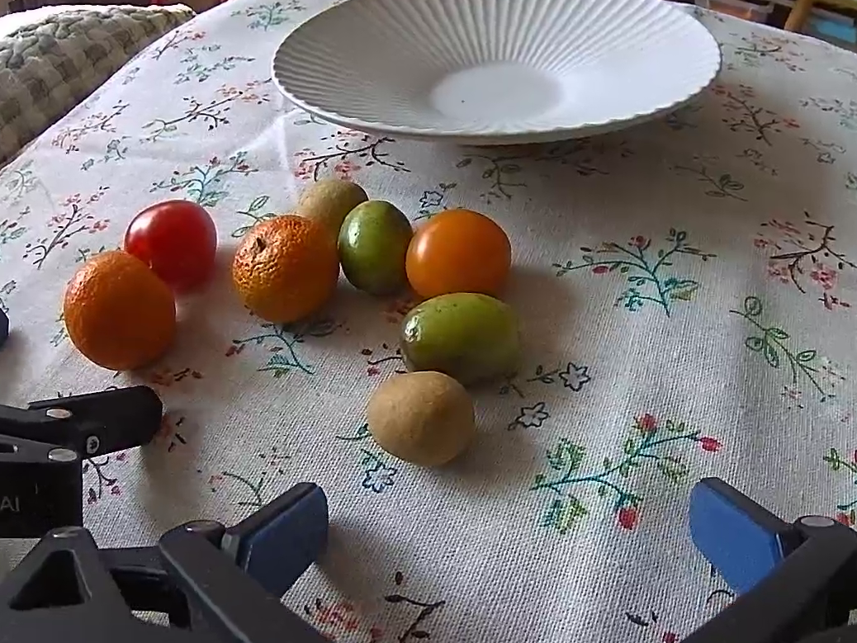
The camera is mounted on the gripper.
- If the red tomato at 171,243 swapped spots with whatever lies at the centre of the frame, would the red tomato at 171,243 head left or right?
= right
- Suppose an object were set at the exact midpoint of the red tomato at 171,243 and the brown kiwi. Would it show up right of the red tomato at 171,243 in the image?
= yes
